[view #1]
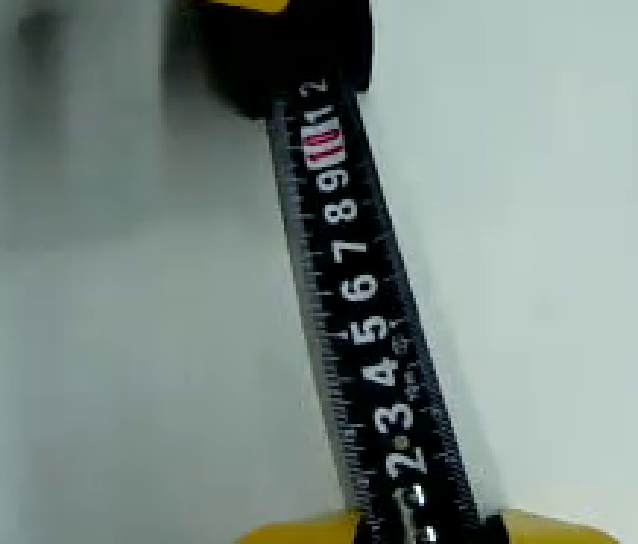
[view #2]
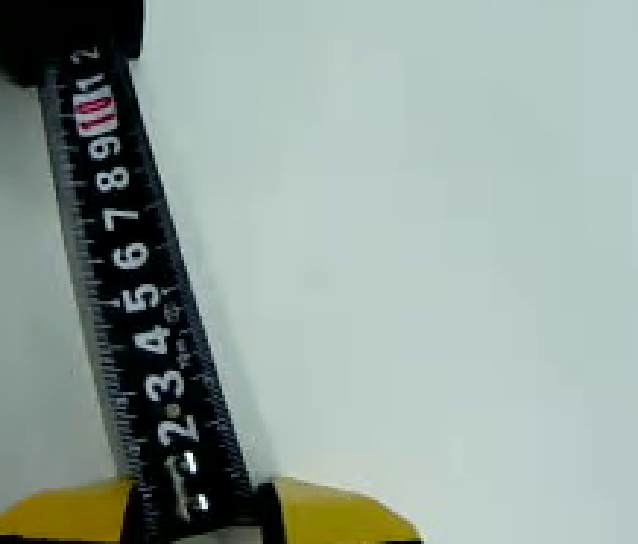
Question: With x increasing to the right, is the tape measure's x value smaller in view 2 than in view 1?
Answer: yes

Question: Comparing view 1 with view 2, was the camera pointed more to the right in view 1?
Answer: no

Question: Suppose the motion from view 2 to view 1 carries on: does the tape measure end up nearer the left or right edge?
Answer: right

